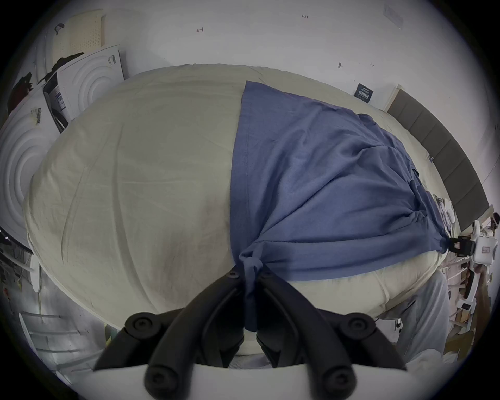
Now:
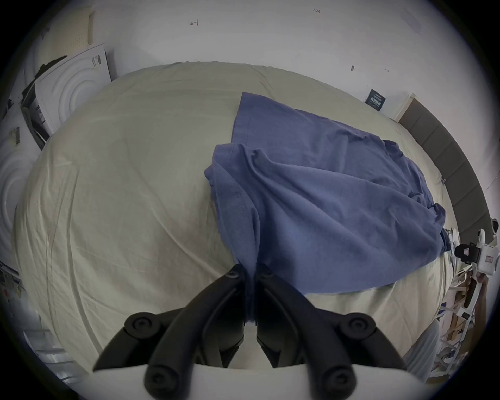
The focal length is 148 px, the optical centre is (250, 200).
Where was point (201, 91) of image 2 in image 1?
[215, 81]
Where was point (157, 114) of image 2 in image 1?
[187, 93]
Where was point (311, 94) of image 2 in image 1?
[298, 85]
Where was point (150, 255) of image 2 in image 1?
[192, 146]
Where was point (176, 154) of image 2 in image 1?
[207, 109]
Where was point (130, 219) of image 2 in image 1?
[178, 134]
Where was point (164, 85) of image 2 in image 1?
[184, 79]
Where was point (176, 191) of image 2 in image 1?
[209, 122]
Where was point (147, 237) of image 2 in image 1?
[190, 139]
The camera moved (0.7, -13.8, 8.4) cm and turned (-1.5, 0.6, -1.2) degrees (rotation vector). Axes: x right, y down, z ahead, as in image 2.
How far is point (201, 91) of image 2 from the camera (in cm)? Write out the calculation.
In image 1: (215, 81)
Lens distortion: too large to triangulate
Estimated depth ≈ 27.0 cm
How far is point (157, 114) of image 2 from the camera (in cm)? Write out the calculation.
In image 1: (187, 93)
Lens distortion: too large to triangulate
Estimated depth ≈ 20.9 cm
